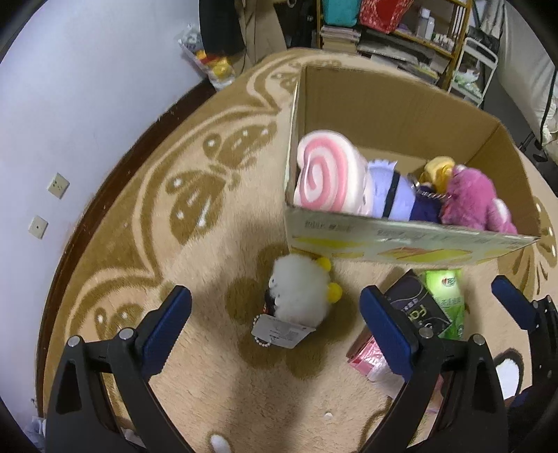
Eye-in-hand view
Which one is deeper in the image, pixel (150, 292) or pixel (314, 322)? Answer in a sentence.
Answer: When pixel (314, 322) and pixel (150, 292) are compared by camera distance, the farther is pixel (150, 292).
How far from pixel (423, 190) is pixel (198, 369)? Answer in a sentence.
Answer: The vector from pixel (198, 369) to pixel (423, 190) has a length of 0.265 m.
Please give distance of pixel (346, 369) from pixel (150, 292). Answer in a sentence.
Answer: The Euclidean distance from pixel (346, 369) to pixel (150, 292) measures 0.223 m.
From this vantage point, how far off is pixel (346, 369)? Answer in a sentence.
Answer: From the viewpoint of this photo, pixel (346, 369) is 0.157 m away.
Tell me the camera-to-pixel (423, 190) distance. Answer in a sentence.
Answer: The distance from the camera to pixel (423, 190) is 0.157 m.
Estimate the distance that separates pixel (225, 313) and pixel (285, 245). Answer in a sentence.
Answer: The vector from pixel (225, 313) to pixel (285, 245) has a length of 0.087 m.
